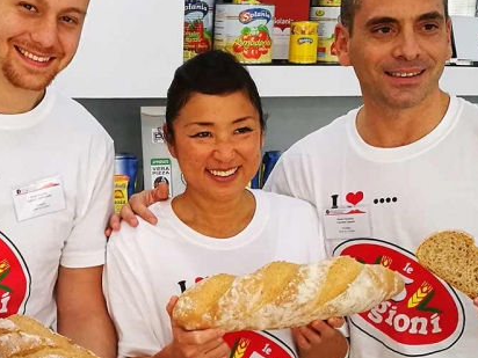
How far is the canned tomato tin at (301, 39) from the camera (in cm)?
313.3
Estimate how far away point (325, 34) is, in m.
3.19
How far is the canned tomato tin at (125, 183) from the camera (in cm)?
305.5
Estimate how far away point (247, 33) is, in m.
3.03
